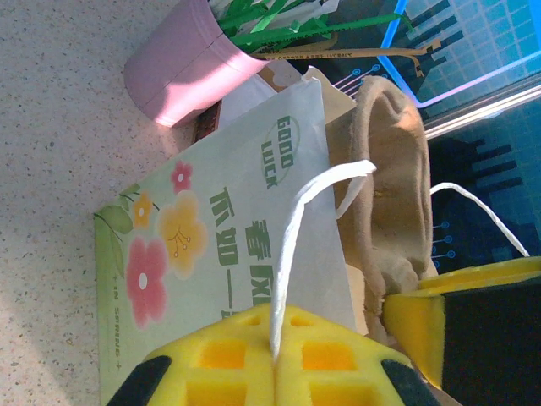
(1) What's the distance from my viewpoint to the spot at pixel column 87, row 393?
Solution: 27.5 cm.
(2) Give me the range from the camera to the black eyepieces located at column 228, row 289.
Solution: Not in this picture.
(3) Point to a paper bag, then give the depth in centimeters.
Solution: column 245, row 220, 16.8 cm
